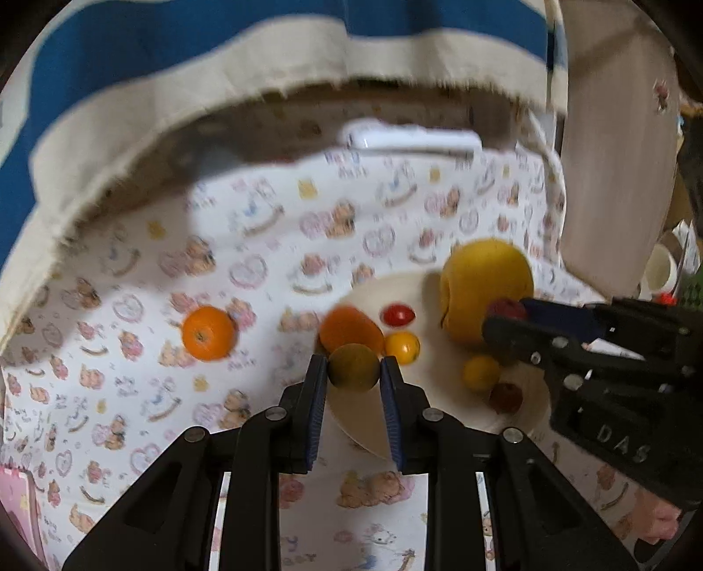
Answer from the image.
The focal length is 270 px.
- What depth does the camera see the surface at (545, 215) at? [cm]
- Approximately 34.9 centimetres.
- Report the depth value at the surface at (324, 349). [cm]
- Looks like 19.9 centimetres.
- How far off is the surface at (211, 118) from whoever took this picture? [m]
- 0.160 metres.
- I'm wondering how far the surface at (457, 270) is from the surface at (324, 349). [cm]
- My estimate is 11.6 centimetres.
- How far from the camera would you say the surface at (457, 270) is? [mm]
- The surface at (457, 270) sits about 190 millimetres away.
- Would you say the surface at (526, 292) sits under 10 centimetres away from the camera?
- no
